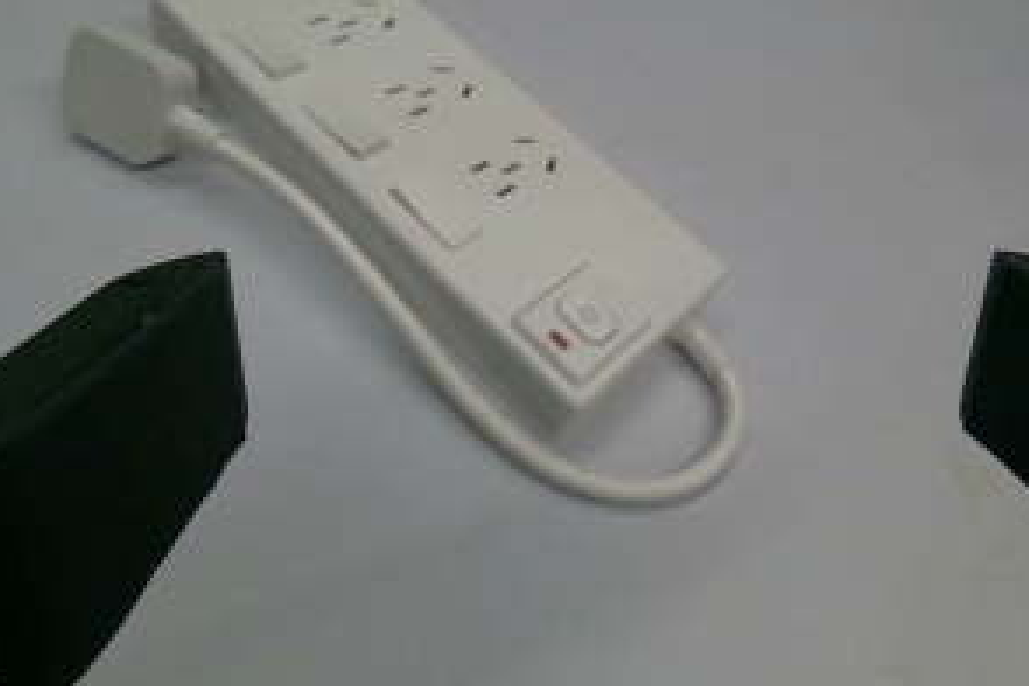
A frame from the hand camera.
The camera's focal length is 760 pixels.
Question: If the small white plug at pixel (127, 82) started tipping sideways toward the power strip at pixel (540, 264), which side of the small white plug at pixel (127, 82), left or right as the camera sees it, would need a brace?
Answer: right

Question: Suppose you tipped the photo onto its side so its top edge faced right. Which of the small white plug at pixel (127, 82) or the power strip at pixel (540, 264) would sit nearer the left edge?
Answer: the power strip

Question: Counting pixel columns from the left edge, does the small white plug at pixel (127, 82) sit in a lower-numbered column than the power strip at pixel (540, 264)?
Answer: yes

